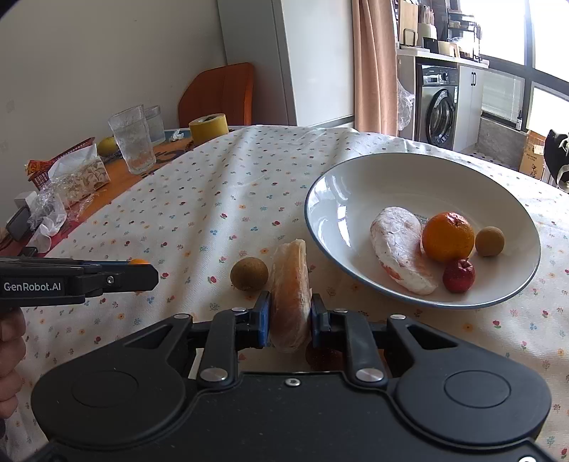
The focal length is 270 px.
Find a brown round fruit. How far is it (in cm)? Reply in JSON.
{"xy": [249, 273], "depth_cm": 18.6}
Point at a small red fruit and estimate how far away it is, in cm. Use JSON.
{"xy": [459, 275], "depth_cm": 15.3}
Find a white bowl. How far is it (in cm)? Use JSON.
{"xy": [350, 194], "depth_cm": 25.1}
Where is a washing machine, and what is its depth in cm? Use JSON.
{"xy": [437, 84], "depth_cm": 130.8}
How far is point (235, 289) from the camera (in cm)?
19.9
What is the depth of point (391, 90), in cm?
104.8
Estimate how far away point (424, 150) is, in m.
0.369
